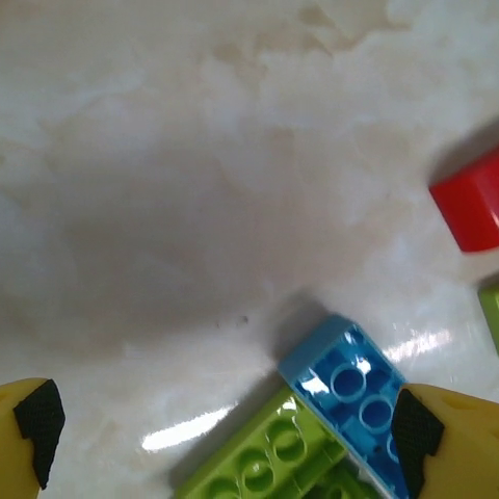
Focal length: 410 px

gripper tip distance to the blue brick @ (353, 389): 7.0 centimetres.
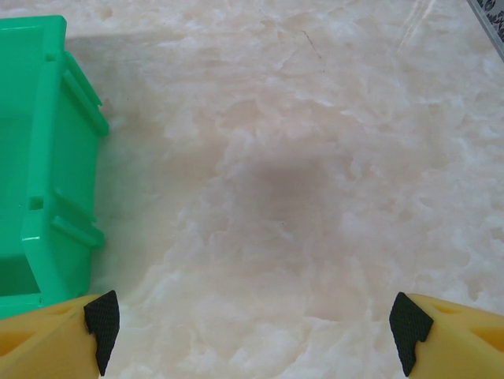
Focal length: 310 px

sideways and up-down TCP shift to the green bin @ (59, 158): Left by 10.8 centimetres; up by 1.5 centimetres.
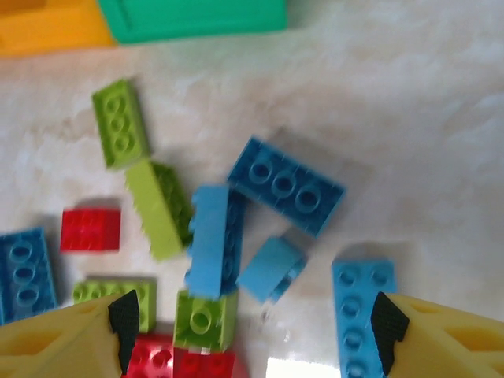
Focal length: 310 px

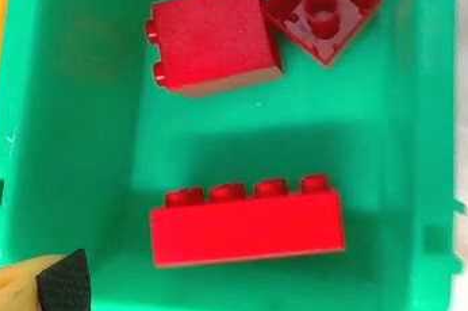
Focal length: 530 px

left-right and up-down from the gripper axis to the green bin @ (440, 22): Right by 3.7 centimetres; up by 2.8 centimetres.
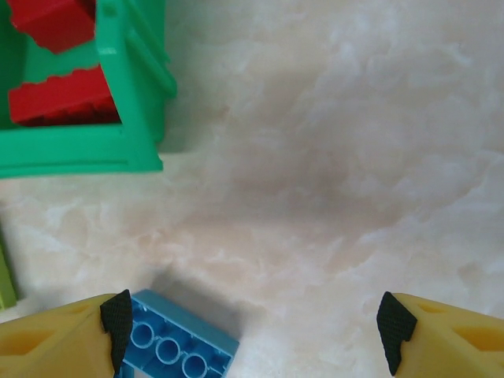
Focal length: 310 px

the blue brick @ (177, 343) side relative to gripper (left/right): Left.
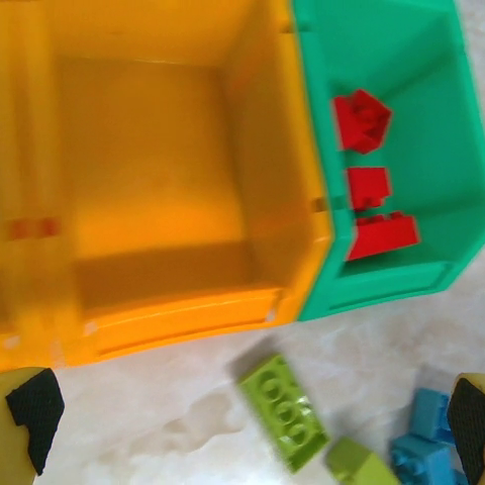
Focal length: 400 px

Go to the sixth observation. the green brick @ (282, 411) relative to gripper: Right by 1.8 centimetres; down by 12.1 centimetres; forward by 10.0 centimetres.
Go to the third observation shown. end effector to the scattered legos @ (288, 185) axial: 9.4 centimetres.
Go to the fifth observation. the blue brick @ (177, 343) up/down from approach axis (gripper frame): Down by 6.5 centimetres.
